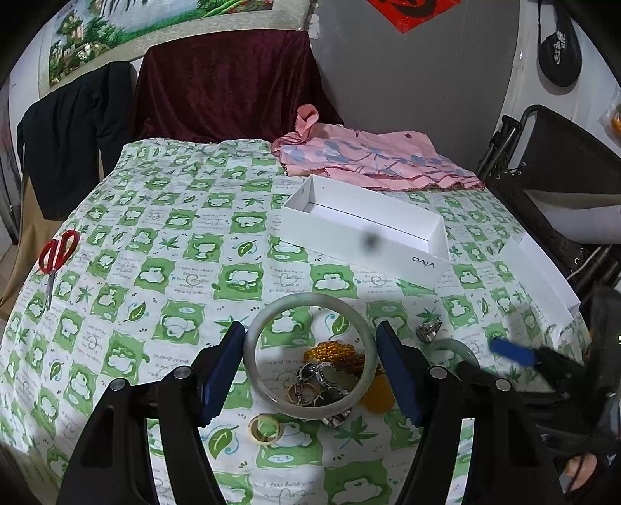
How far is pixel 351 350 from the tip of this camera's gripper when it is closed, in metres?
0.06

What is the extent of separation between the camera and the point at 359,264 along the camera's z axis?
0.831ft

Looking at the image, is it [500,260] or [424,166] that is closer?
[500,260]

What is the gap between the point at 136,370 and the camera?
140 mm

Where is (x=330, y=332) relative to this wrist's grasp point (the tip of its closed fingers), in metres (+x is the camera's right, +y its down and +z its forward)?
(0.016, 0.022, 0.067)

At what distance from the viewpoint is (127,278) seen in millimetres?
198

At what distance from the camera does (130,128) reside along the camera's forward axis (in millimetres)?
409

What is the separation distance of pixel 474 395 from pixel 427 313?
0.554 feet

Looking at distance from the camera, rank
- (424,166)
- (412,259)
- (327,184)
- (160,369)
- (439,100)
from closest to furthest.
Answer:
(160,369), (412,259), (327,184), (424,166), (439,100)

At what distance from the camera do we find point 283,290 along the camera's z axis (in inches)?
8.66

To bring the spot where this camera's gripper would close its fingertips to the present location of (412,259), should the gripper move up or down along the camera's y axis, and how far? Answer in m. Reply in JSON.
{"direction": "up", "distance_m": 0.041}

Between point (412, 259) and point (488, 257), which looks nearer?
point (412, 259)

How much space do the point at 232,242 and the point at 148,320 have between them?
12.5 cm

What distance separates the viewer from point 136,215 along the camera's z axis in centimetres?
27.2

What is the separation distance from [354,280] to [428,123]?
0.75m

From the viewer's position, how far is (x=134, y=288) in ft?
0.63

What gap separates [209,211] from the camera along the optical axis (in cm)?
29.1

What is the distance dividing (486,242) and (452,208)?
9.7 centimetres

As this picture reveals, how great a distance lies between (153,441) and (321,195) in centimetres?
33.2

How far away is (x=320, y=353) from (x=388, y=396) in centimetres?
6.4

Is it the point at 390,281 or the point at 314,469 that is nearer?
the point at 314,469

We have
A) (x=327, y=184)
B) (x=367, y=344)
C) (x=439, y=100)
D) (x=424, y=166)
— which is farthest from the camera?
(x=439, y=100)

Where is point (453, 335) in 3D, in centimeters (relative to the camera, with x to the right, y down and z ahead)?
(14.2, 7.1, 20.3)

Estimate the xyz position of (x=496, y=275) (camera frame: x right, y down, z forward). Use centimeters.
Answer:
(27.2, 1.5, 27.7)

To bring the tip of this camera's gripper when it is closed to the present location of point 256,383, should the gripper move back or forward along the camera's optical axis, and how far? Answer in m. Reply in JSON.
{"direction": "back", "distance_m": 0.027}

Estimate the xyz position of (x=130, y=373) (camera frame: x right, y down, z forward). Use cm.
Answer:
(-14.6, 8.7, 13.6)

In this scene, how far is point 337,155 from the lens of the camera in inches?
17.05
